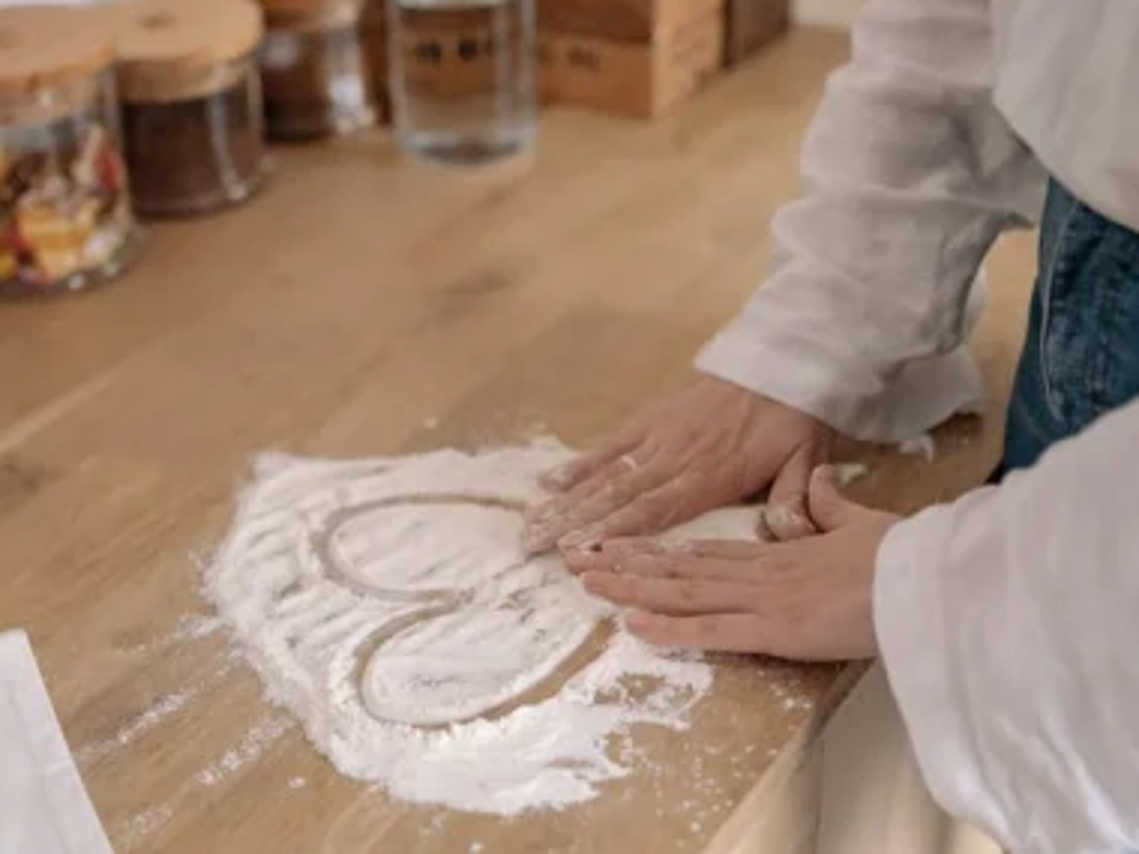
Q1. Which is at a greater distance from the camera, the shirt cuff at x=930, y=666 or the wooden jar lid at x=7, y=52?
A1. wooden jar lid

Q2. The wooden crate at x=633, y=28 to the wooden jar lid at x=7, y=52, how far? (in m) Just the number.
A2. 0.39

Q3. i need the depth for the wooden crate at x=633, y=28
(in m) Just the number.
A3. 1.54

